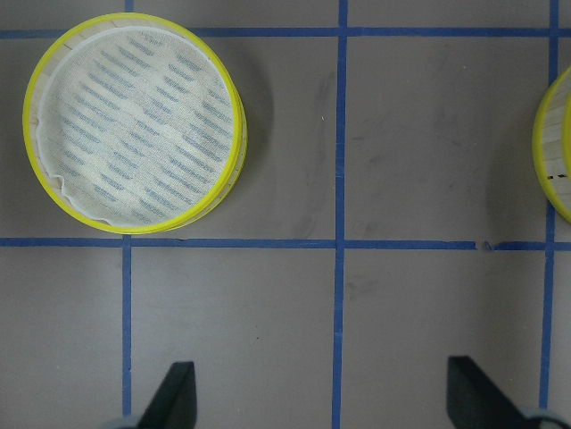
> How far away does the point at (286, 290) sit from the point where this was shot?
469 mm.
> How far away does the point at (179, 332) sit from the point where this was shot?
473 mm.
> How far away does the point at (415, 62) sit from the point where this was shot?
457 mm.
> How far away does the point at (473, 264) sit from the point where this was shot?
464 mm.
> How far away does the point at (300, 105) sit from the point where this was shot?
461 mm.
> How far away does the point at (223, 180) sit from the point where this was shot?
404 mm.
